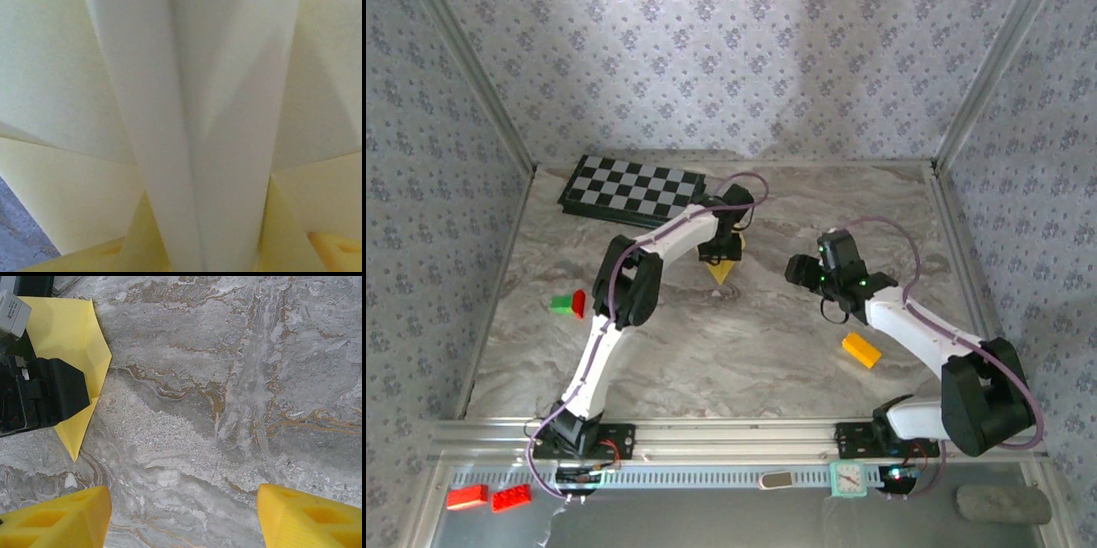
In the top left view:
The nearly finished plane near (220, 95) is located 52 mm from the end effector's fingertips.
